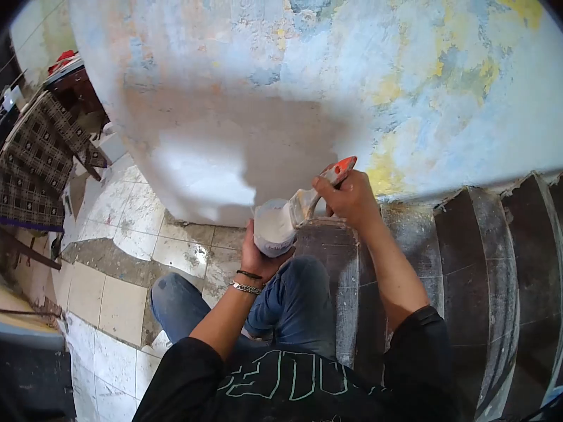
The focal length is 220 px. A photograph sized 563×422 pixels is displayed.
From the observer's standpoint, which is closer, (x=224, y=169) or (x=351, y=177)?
(x=351, y=177)

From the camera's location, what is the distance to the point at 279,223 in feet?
1.411

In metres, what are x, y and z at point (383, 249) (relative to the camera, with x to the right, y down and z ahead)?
(0.153, 0.057, 0.296)

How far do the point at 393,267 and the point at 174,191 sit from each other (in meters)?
0.788

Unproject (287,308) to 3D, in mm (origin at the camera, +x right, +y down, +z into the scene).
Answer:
(15, 258, 532)

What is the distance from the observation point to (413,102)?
1.105ft

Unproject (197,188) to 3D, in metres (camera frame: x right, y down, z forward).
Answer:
(-0.309, -0.082, 0.754)

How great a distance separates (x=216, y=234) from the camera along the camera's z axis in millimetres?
1029

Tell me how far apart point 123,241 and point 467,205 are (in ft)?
5.057

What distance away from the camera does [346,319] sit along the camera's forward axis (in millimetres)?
674

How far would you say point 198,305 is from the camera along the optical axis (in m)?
0.480

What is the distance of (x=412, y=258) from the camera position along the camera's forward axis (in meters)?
0.590

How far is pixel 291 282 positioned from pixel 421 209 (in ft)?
1.793

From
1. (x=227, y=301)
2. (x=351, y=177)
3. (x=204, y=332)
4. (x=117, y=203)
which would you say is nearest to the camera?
(x=351, y=177)

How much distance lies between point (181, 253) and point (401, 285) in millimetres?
953

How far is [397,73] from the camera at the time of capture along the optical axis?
0.294 meters

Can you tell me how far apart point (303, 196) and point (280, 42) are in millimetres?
273

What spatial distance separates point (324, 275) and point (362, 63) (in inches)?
18.95

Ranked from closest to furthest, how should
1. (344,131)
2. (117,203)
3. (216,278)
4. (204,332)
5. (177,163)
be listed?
1. (204,332)
2. (344,131)
3. (177,163)
4. (216,278)
5. (117,203)

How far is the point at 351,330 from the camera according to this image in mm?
654

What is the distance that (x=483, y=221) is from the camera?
1.466 ft

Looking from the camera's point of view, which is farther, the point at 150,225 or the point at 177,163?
the point at 150,225

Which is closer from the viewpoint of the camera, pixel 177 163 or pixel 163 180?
pixel 177 163
